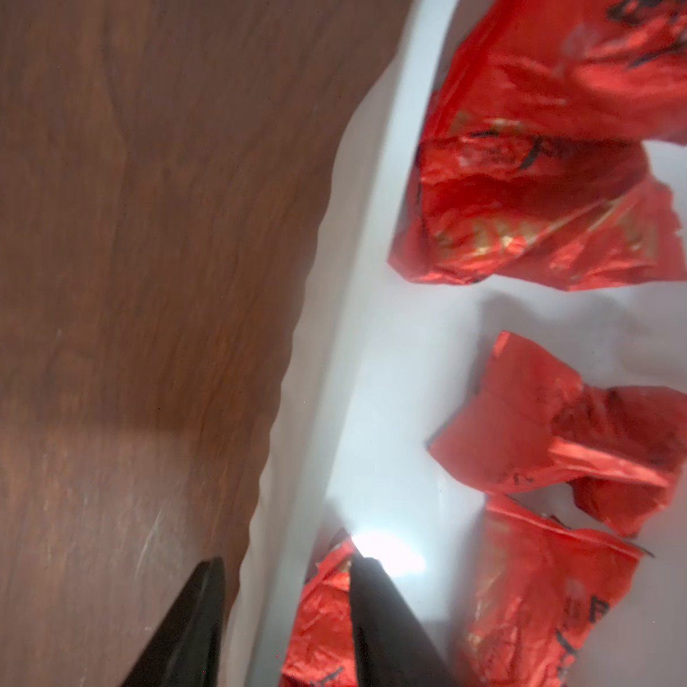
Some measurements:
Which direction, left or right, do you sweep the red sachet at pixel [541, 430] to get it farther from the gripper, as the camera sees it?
Right.

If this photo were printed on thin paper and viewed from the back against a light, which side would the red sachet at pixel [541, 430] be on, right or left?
Left.

